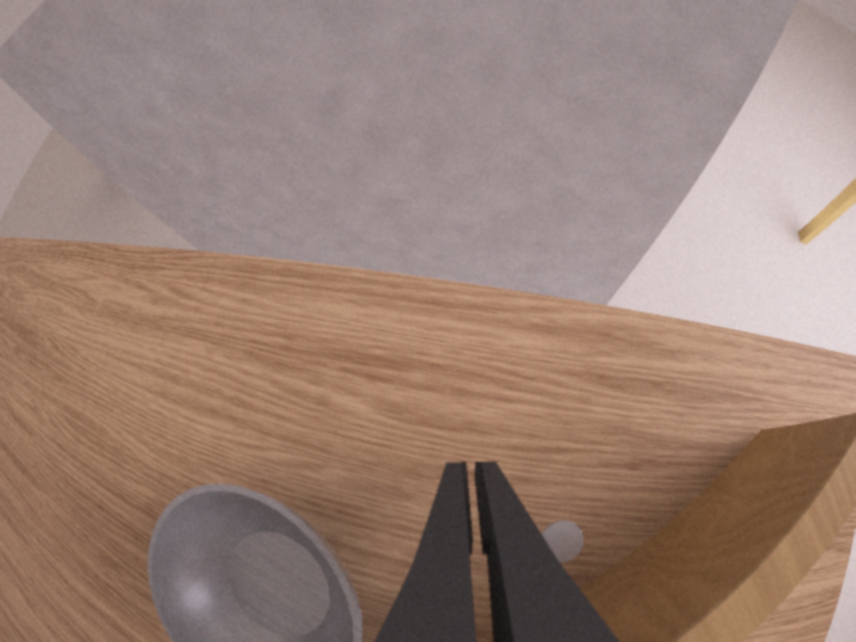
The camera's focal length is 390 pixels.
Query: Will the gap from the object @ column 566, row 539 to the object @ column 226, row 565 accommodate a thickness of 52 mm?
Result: Yes.
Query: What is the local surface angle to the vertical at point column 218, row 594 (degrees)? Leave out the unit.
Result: 49
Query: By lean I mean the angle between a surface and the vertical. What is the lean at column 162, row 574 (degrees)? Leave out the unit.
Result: 16
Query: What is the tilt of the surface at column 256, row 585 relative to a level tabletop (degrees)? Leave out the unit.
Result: 0
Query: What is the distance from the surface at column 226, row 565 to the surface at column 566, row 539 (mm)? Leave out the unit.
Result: 164
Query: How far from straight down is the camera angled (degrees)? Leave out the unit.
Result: 20
